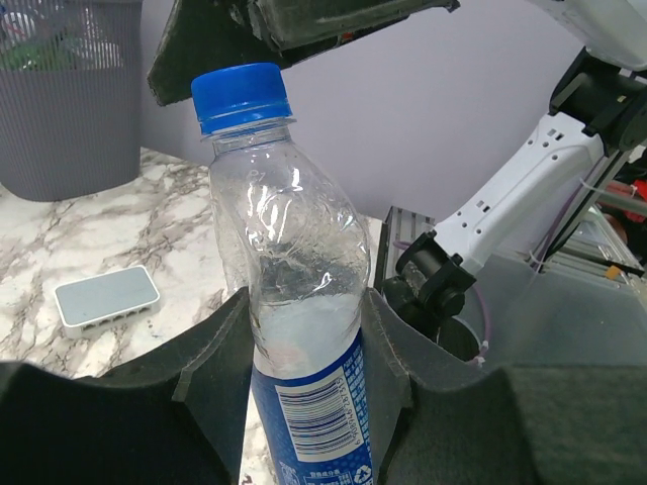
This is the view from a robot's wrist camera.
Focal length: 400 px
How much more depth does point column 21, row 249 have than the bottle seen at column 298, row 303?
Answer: about 15.3 in
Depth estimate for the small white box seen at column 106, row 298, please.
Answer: about 18.2 in
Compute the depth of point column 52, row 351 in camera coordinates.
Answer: about 16.6 in
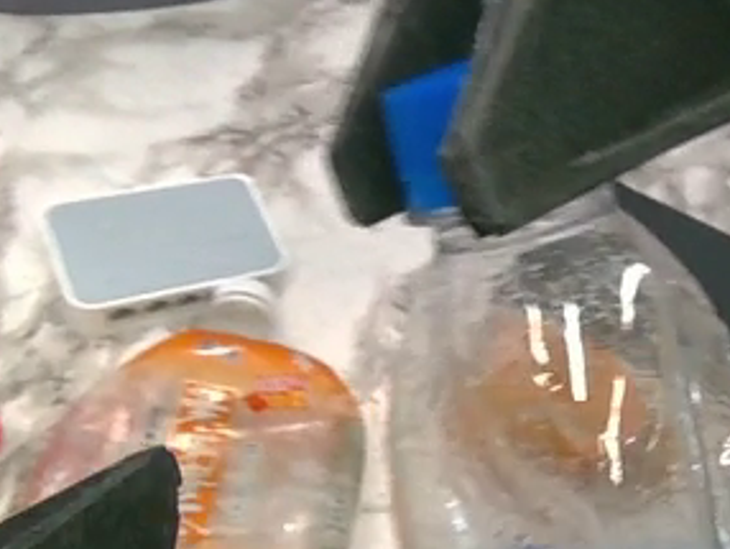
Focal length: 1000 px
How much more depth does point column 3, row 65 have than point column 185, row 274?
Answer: about 4.4 in
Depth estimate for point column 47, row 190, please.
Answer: about 21.4 in
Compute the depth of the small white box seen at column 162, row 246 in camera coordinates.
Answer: about 19.7 in
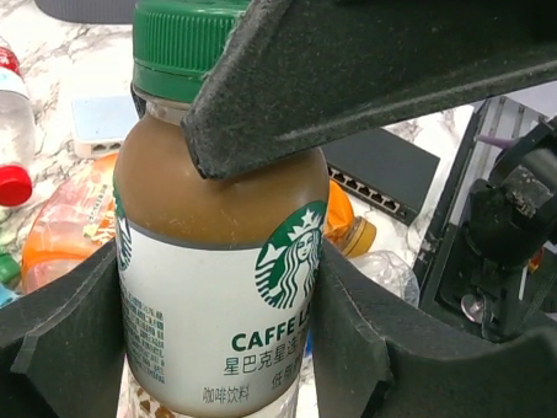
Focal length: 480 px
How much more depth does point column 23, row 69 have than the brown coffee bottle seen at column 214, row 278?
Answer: about 16.2 in
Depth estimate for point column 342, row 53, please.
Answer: about 3.3 in
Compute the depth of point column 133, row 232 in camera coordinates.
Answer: about 3.9 in
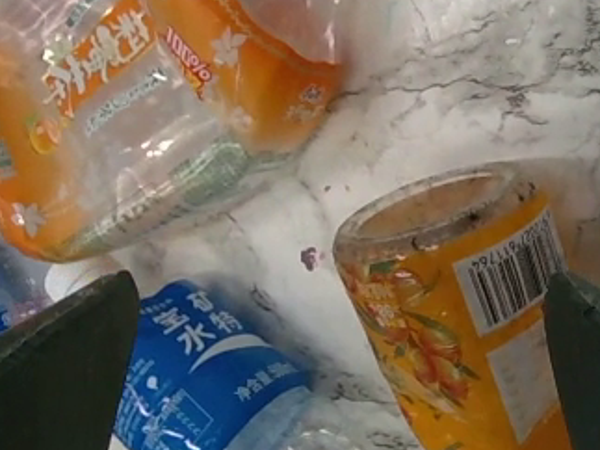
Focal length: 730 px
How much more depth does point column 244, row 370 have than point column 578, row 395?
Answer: about 5.8 in
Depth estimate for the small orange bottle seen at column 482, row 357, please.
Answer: about 7.1 in
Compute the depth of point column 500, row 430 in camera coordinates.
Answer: about 7.3 in
